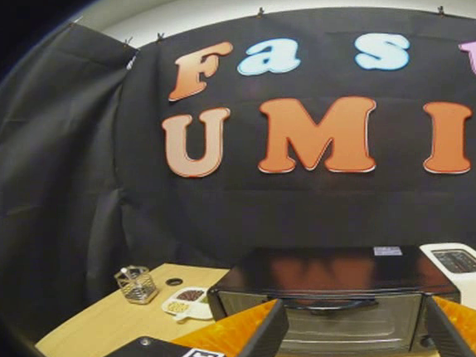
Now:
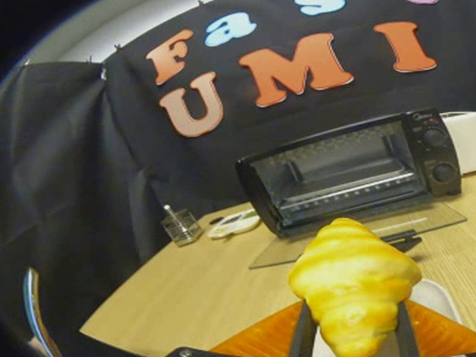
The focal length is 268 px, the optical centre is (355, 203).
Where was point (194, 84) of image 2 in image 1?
[204, 116]
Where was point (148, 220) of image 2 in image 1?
[105, 246]
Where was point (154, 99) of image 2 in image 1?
[160, 116]
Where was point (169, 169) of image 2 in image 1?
[145, 196]
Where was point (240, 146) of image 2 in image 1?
[225, 205]
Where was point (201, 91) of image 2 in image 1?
[208, 128]
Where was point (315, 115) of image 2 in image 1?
[316, 202]
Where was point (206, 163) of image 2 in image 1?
[185, 208]
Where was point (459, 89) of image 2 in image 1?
out of view
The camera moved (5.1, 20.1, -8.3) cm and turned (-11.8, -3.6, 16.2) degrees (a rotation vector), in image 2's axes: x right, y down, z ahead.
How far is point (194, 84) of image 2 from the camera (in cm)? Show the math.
Match in image 1: (204, 116)
Lens distortion: too large to triangulate
Depth ≈ 81.0 cm
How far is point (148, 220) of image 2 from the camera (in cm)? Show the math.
Match in image 1: (105, 246)
Lens distortion: too large to triangulate
Depth ≈ 89.2 cm
